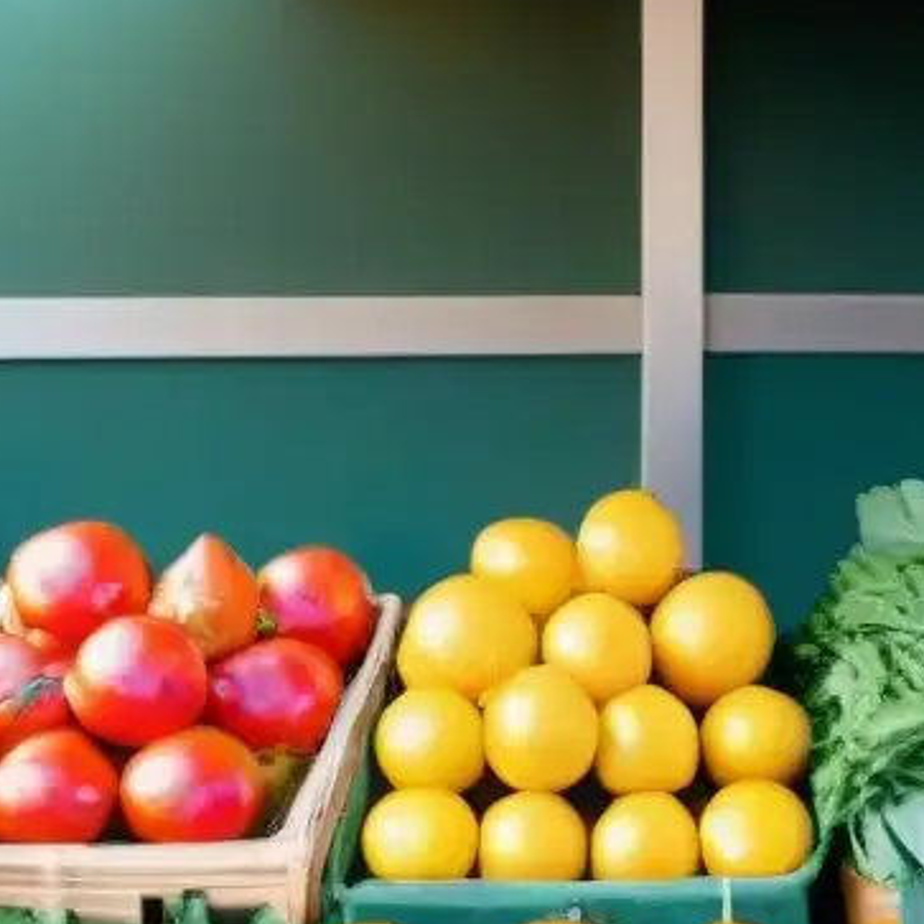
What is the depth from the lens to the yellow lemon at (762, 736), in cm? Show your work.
Opposite edges: (699, 736), (811, 736)
True size across the view ≈ 15.5 cm
Size in the image = 811 − 699 = 112 px
Focal length ≈ 1960 px
Distance = focal length × true size / size in the image = 1960 × 15.5 / 112 = 271.2 cm
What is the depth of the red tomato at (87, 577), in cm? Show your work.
Opposite edges: (13, 616), (139, 546)
True size across the view ≈ 21.1 cm
Size in the image = √((139 − 13)² + (616 − 546)²) = 144 px
Distance = focal length × true size / size in the image = 1960 × 21.1 / 144 = 287.2 cm
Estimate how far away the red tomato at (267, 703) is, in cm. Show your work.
Opposite edges: (209, 695), (342, 695)
True size across the view ≈ 19.0 cm
Size in the image = 342 − 209 = 133 px
Distance = focal length × true size / size in the image = 1960 × 19.0 / 133 = 280.0 cm
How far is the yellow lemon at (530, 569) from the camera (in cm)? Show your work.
Opposite edges: (483, 528), (575, 593)
True size across the view ≈ 17.2 cm
Size in the image = √((575 − 483)² + (593 − 528)²) = 113 px
Distance = focal length × true size / size in the image = 1960 × 17.2 / 113 = 298.3 cm
